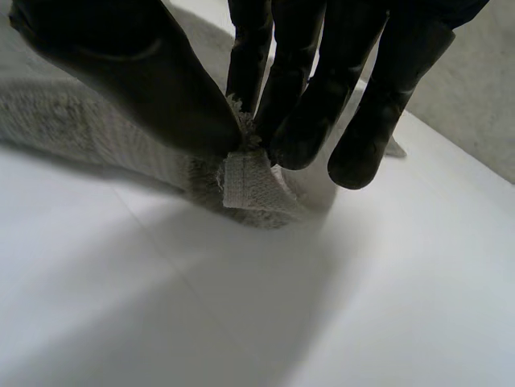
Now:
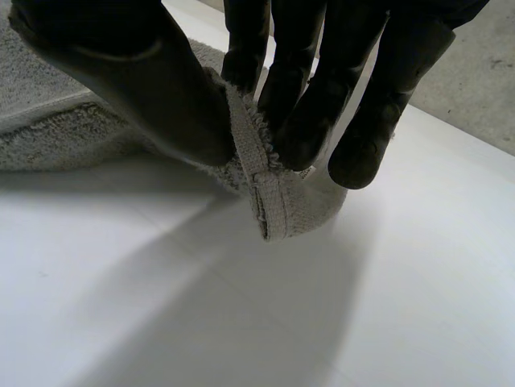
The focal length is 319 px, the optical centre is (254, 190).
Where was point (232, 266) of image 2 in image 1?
[186, 253]
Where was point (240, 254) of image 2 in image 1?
[199, 243]
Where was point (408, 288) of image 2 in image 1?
[376, 314]
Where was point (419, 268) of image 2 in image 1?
[396, 296]
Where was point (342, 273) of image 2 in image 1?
[306, 284]
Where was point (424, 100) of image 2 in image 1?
[451, 129]
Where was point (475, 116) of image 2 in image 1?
[502, 154]
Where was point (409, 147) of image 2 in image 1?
[421, 171]
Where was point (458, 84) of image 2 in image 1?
[490, 117]
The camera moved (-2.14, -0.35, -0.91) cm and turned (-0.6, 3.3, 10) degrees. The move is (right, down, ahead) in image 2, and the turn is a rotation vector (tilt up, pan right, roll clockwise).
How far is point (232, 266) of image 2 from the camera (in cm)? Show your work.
Match in image 1: (186, 253)
Lens distortion: small
Corrected for the turn = (186, 253) rotated by (0.6, -3.3, -10) degrees = (179, 263)
Disparity in x = 179 − 232 = -53 px
Pixels from centre = 179 − 254 = -75 px
Depth = (focal length × move right − pixels from centre × move ahead) ÷ disparity = (319 × (-2.14) − (-75) × (-0.91)) ÷ (-53) = (-682.66 − 68.25) ÷ (-53) = -750.91 ÷ (-53) = 14.2 cm
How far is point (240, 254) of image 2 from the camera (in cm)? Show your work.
Match in image 1: (199, 243)
Lens distortion: small
Corrected for the turn = (199, 243) rotated by (0.6, -3.3, -10) degrees = (190, 251)
Disparity in x = 190 − 240 = -50 px
Pixels from centre = 190 − 254 = -64 px
Depth = (focal length × move right − pixels from centre × move ahead) ÷ disparity = (319 × (-2.14) − (-64) × (-0.91)) ÷ (-50) = (-682.66 − 58.24) ÷ (-50) = -740.9 ÷ (-50) = 14.8 cm
